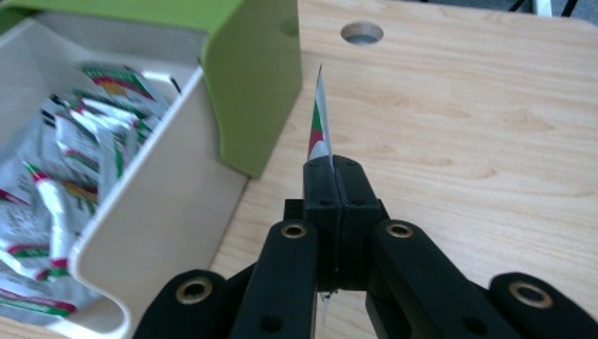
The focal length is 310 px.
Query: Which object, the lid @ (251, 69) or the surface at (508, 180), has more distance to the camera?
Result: It's the surface at (508, 180).
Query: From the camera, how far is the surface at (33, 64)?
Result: The surface at (33, 64) sits about 0.191m away.
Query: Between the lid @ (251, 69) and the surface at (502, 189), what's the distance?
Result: Close to 0.203m.
